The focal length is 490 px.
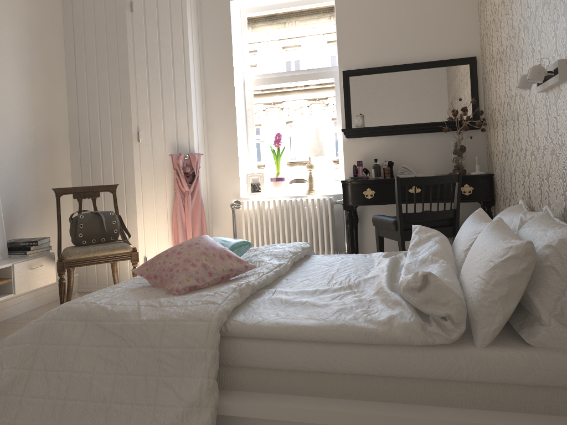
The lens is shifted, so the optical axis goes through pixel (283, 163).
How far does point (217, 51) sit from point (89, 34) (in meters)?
1.08

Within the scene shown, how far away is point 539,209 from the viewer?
85.3 inches

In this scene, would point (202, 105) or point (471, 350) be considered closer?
point (471, 350)

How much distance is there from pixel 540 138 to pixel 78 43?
141 inches

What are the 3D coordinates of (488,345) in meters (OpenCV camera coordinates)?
(0.57, 0.50, 1.35)

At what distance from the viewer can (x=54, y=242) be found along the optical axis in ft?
12.8

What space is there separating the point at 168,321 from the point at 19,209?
258cm

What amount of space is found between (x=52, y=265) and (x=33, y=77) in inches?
57.6

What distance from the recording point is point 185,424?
138cm

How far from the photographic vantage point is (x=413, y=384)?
1.37 m

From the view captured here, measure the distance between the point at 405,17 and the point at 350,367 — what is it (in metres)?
3.23

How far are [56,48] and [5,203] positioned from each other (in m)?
1.36

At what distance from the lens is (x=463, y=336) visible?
1.43 meters

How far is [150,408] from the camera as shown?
145 centimetres

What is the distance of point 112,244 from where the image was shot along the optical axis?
3412 mm

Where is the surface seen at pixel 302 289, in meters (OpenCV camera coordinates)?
(0.07, 0.47, 1.83)

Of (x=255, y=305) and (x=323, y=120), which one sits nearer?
(x=255, y=305)

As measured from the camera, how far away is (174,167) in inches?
159

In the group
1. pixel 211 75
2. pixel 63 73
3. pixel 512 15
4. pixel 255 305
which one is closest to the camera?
pixel 255 305

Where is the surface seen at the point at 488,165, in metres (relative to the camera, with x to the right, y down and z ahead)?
(1.59, 0.02, 3.79)

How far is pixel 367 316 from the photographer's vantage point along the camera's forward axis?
4.84 feet

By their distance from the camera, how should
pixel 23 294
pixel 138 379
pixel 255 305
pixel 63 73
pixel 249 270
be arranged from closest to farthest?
pixel 138 379 < pixel 255 305 < pixel 249 270 < pixel 23 294 < pixel 63 73

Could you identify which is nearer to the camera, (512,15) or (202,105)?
(512,15)
